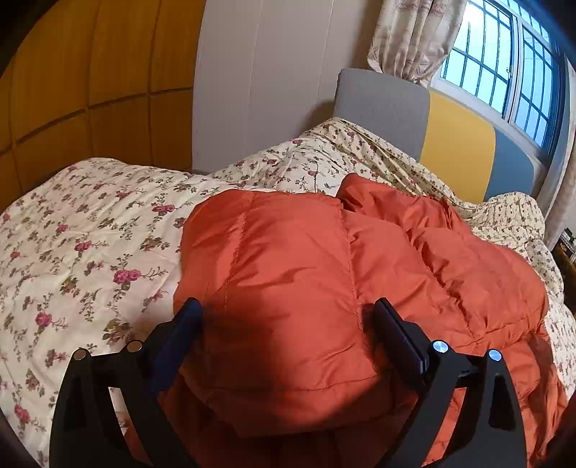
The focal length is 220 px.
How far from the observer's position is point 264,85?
3.329 feet

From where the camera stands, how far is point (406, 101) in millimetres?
649

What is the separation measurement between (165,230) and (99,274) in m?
0.091

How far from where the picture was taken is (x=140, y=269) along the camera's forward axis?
17.4cm

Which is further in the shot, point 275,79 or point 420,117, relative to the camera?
point 275,79

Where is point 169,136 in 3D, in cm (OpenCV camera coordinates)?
(-72.4, -63.5, 110.2)

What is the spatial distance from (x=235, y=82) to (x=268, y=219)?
1.321m

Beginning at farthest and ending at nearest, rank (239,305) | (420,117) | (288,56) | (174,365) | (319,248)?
(288,56), (420,117), (319,248), (239,305), (174,365)

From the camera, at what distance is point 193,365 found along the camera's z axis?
86 mm

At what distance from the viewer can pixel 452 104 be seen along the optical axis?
60.1 centimetres

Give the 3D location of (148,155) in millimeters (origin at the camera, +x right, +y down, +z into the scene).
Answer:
(-786, -480, 1003)

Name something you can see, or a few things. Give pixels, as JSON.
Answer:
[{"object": "floral bedspread", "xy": [83, 252]}, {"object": "barred window", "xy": [504, 65]}]

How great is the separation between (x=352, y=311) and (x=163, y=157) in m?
1.406

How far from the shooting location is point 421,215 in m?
0.227

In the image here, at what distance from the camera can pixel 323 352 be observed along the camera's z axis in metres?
0.085

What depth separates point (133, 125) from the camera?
0.797 metres

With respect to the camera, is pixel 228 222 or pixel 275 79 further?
pixel 275 79

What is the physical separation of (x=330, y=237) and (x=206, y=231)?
8.4 centimetres
